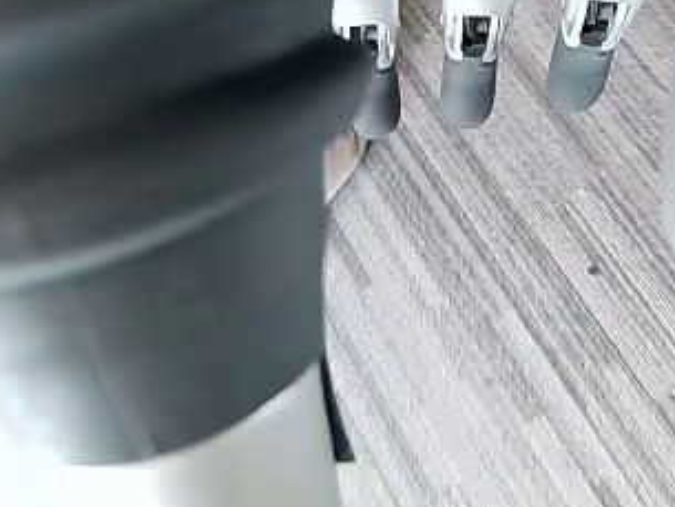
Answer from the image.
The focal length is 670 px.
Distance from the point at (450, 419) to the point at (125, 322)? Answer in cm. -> Roughly 67.8 cm.
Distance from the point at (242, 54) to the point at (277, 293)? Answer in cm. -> Roughly 2.5 cm.
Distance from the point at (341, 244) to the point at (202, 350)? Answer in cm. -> Roughly 70.2 cm.
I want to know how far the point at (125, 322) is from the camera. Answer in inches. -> Its depth is about 2.6 in.
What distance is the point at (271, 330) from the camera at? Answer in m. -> The depth is 0.073 m.
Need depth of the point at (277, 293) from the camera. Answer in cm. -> Approximately 7.2 cm.
